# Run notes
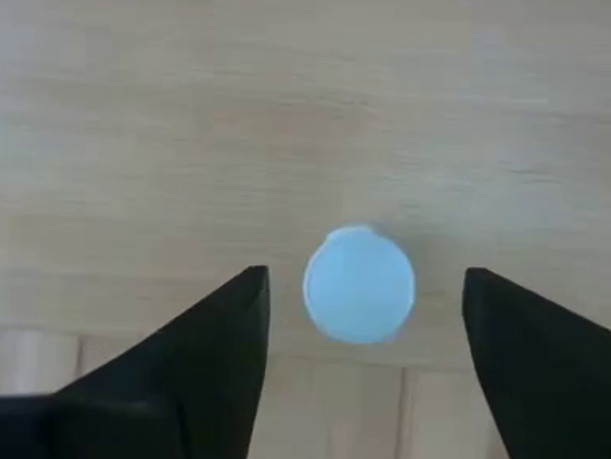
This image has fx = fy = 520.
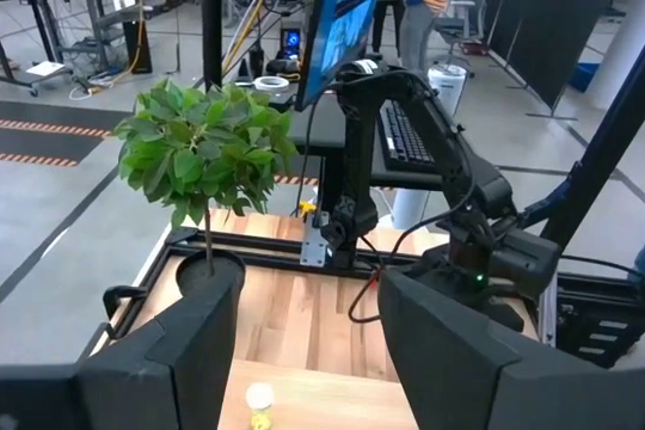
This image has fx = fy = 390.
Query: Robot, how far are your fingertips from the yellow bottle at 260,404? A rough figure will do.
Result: 0.31 m
